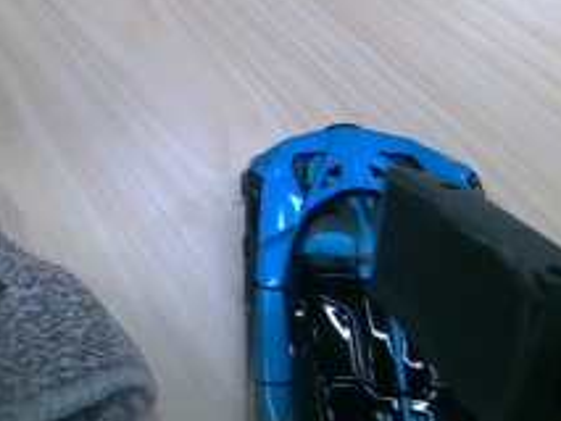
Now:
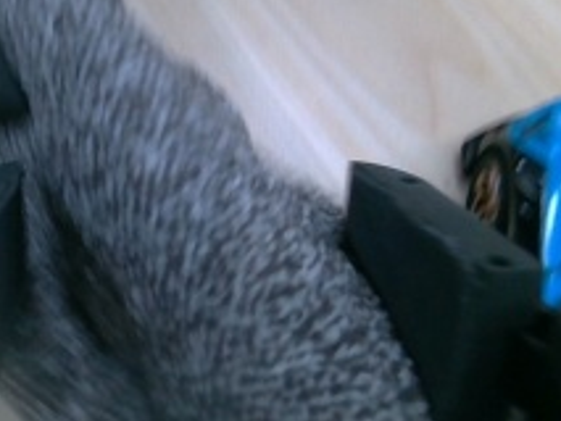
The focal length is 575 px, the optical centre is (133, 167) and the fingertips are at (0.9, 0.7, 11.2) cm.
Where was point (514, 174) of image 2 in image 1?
[256, 187]
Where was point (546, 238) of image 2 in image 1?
[264, 223]
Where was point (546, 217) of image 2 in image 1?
[261, 212]
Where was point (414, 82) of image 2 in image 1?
[215, 138]
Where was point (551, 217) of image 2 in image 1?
[268, 210]
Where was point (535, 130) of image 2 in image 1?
[266, 158]
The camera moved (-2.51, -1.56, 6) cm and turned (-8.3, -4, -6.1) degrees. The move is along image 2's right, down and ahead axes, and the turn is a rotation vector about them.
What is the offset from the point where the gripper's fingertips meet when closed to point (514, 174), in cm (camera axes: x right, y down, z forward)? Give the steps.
Match in image 1: (256, 187)
Lens distortion: small
With the camera's turn undone = (256, 187) rotated by (8.3, 4, 6.1) degrees = (301, 119)
Disparity in x = 301 - 514 = -213 px
Pixels from centre = 301 - 133 = 168 px
Depth = (focal length · move right - pixels from centre · move ahead) / disparity = (575 · (-2.51) - 168 · 6) / (-213) = (-1443.25 - 1008) / (-213) = -2451.25 / (-213) = 11.5 cm
Right of the camera = (x - centre x) · depth / focal length = (514 - 133) · 11.5 / 575 = 7.6 cm
Down from the camera = (y - centre y) · depth / focal length = (174 - 167) · 11.5 / 575 = 0.1 cm
Offset = (right, down, depth) - fingertips = (7.6, 0.1, 11.5) - (0.9, 0.7, 11.2) = (6.7, -0.6, 0.3) cm
Between the fingers? no
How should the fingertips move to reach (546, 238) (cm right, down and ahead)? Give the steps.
Match in image 1: (264, 223)
Lens distortion: small
With the camera's turn undone = (264, 223) rotated by (8.3, 4, 6.1) degrees = (304, 156)
Disparity in x = 304 - 546 = -242 px
Pixels from centre = 304 - 133 = 171 px
Depth = (focal length · move right - pixels from centre · move ahead) / disparity = (575 · (-2.51) - 171 · 6) / (-242) = (-1443.25 - 1026) / (-242) = -2469.25 / (-242) = 10.2 cm
Right of the camera = (x - centre x) · depth / focal length = (546 - 133) · 10.2 / 575 = 7.3 cm
Down from the camera = (y - centre y) · depth / focal length = (238 - 167) · 10.2 / 575 = 1.3 cm
Offset = (right, down, depth) - fingertips = (7.3, 1.3, 10.2) - (0.9, 0.7, 11.2) = (6.4, 0.6, -1.0) cm
Between the fingers? no
